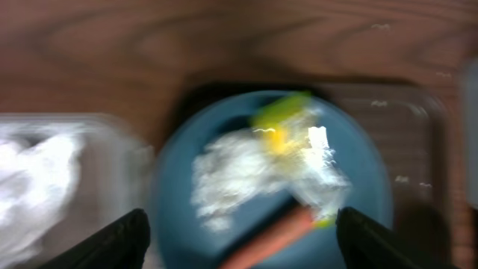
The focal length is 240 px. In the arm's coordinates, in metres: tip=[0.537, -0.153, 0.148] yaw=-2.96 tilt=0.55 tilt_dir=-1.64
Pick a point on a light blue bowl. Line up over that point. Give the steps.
Light blue bowl: pixel (193, 247)
Spot straight below the gripper: (218, 183)
Gap right in the image ≈ -0.022 m
Gap up in the image ≈ -0.062 m
Image right, in the arm's axes = (cos(yaw), sin(yaw)) = (cos(-2.96), sin(-2.96)) = (-0.984, -0.181)
Image up, in the arm's axes = (-sin(yaw), cos(yaw)) = (0.181, -0.984)
Move = gap right × image right + gap up × image up = -0.022 × (-0.984, -0.181) + (-0.062) × (0.181, -0.984) = (0.010, 0.065) m
Goal = tip + move = (0.537, -0.153) + (0.010, 0.065) = (0.547, -0.088) m
Length of the move = √(0.010² + 0.065²) = 0.066 m
Lined up before moving (within 0.02 m)? 0.066 ≥ 0.02, so no
